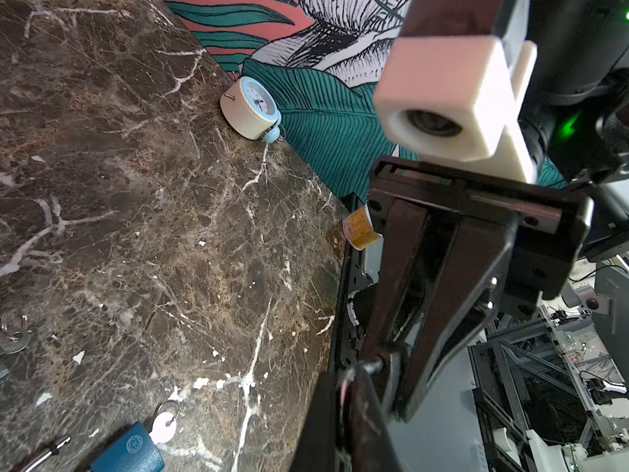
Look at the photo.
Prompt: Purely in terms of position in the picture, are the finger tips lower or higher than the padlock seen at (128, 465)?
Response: higher

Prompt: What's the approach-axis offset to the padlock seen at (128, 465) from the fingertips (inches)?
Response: ~2.3in

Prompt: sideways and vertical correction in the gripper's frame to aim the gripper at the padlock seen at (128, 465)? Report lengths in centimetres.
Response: 14.6cm left / 15.7cm down

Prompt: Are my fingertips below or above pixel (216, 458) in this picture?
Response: above

